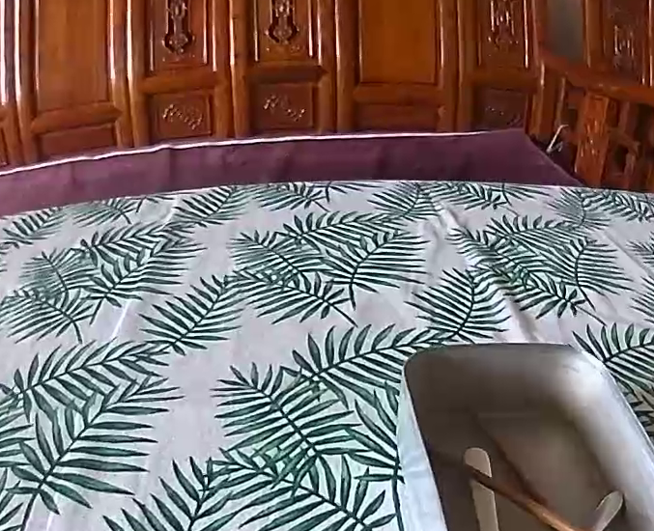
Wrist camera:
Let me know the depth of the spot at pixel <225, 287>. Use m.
0.481m.
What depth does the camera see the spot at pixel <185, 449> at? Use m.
0.321m.
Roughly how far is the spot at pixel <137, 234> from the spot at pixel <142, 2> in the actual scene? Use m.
0.847m.
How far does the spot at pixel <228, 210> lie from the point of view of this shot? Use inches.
24.2in.
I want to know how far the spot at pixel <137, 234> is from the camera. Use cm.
57.6cm.
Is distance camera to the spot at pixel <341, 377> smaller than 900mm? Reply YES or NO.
YES.
